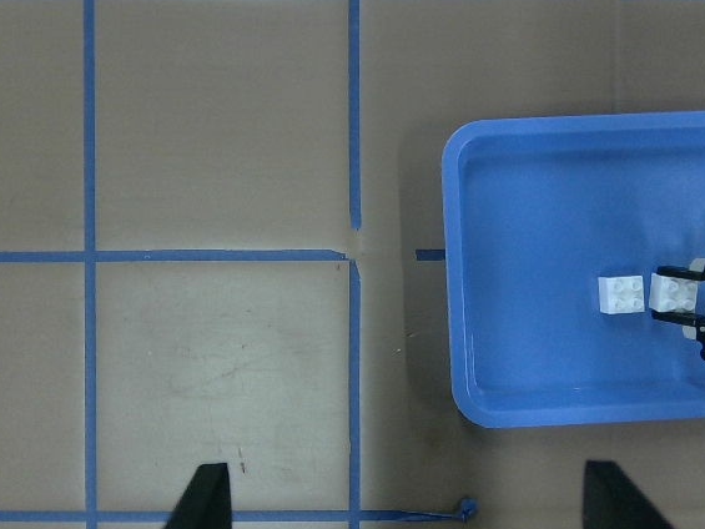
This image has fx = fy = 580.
1. Exercise: find the lateral displacement from the fingertips to the tray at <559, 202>. [cm] Roughly is fine.
16 cm to the right
2. Lateral shift needed to align the end effector with the block at <620, 295> in cm? Roughly is fine.
21 cm to the right
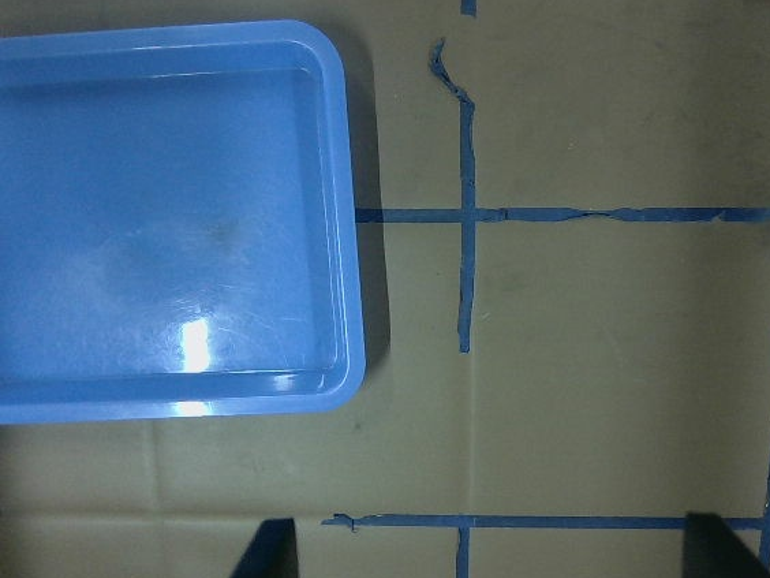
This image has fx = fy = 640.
3. Exercise: find the lateral displacement from the fingertips to the tray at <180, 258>. [cm] Roughly is fine.
20 cm to the left
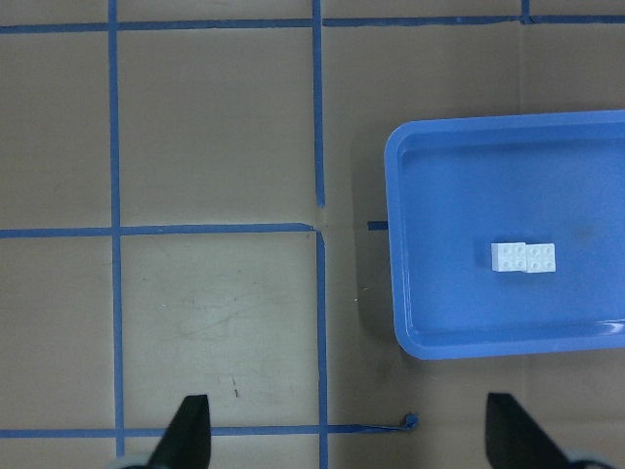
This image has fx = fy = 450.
4. Exercise: find the lateral displacement from the fingertips to the block at <509, 254>. [cm] Roughly is fine.
21 cm to the right
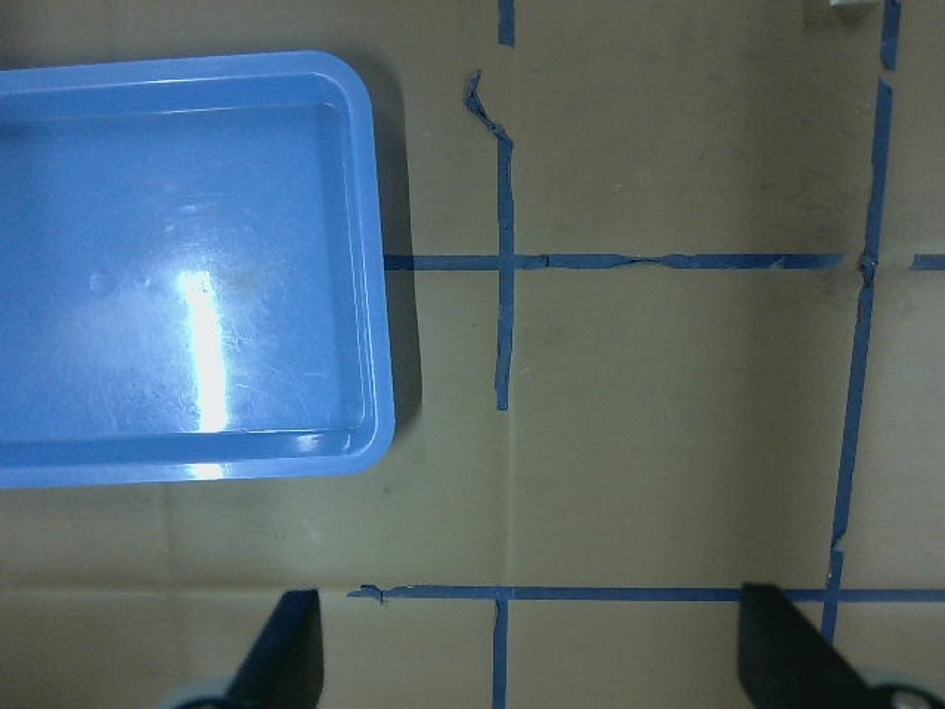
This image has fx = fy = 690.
5. Exercise: find the lateral displacement from the fingertips to the tray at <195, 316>. [cm] Roughly is fine.
20 cm to the left
